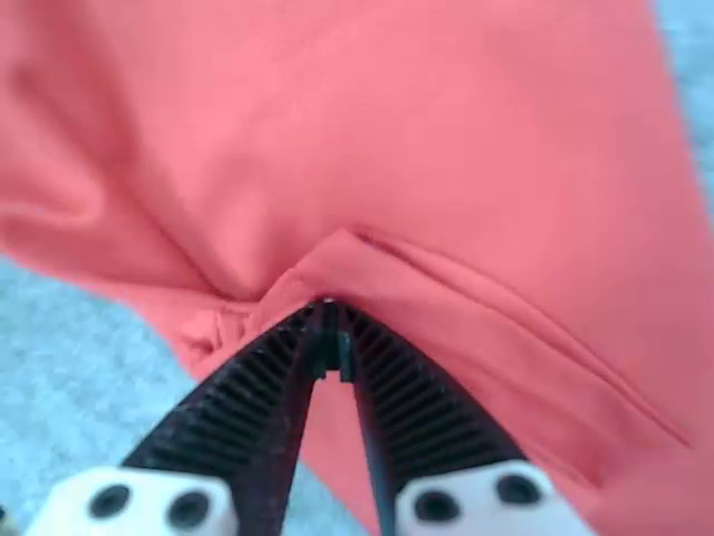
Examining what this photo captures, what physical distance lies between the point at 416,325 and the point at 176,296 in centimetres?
6.9

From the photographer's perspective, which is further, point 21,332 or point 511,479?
point 21,332

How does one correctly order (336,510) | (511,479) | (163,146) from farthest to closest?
(336,510) > (163,146) > (511,479)

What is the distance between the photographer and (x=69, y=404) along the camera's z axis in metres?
0.179

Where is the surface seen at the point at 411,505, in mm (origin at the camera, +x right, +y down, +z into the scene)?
(9, 35, 73)

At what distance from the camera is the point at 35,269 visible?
145 millimetres

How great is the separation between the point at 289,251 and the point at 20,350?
101 mm

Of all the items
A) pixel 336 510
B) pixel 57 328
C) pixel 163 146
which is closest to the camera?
pixel 163 146

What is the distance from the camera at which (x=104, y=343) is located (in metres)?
0.161

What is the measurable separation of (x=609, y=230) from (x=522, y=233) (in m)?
0.020

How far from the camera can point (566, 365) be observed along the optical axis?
136 millimetres

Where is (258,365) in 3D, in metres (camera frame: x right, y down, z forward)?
(-0.019, 0.022, 0.106)

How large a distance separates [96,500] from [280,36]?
0.097 m

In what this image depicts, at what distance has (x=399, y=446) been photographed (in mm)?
88

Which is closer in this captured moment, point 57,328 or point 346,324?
point 346,324

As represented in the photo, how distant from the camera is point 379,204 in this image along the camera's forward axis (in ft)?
0.420

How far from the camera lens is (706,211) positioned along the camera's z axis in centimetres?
11.8

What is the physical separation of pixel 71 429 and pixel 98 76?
0.129 metres

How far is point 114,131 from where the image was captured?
0.436 feet

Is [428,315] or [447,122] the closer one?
[447,122]

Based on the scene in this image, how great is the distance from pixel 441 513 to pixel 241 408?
4.1 cm

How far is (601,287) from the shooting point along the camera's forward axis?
12.8 cm

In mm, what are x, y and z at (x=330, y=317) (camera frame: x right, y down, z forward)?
(-5, 15, 129)
